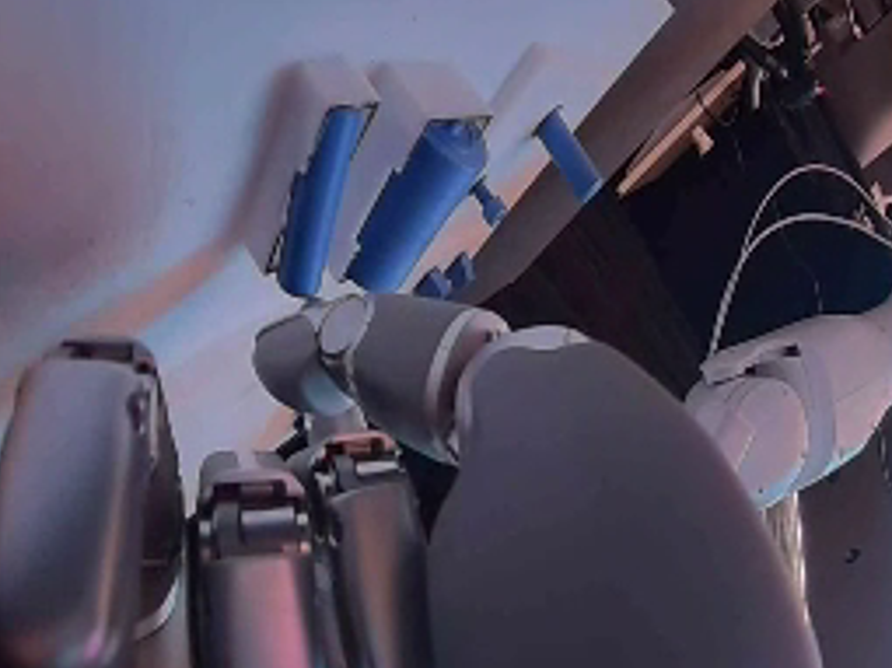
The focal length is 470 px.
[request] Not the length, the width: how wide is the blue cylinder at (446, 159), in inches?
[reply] 0.8 inches
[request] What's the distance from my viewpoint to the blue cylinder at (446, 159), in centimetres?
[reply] 13.0 centimetres
